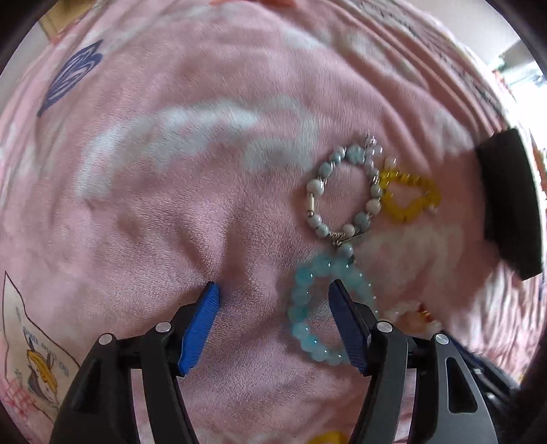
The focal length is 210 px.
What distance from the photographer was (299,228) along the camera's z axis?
118mm

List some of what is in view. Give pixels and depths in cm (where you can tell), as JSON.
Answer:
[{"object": "translucent aqua bead bracelet", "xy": [301, 308]}, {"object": "yellow bead bracelet", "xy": [408, 199]}, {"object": "soft pink fleece blanket", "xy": [170, 204], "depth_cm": 10.7}]

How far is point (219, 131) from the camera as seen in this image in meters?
0.115

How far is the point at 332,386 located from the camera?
10.7 centimetres

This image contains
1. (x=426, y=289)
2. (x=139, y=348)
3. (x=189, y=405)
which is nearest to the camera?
(x=139, y=348)

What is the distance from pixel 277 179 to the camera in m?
0.118

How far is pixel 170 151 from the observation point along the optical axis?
10.9 cm

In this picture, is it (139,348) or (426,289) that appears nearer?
(139,348)

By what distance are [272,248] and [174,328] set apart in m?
0.065

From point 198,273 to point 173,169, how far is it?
0.199ft

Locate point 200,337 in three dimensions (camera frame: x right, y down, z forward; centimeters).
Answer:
(-3.2, 5.0, 7.8)

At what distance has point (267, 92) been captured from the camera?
0.123 meters

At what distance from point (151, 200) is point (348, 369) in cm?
16.4

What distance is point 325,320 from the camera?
113 millimetres

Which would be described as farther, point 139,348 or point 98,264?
point 98,264

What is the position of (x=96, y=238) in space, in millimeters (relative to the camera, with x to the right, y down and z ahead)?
(-110, 8, 98)

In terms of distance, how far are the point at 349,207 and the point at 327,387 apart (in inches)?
4.75

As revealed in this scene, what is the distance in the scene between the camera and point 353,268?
0.119 metres
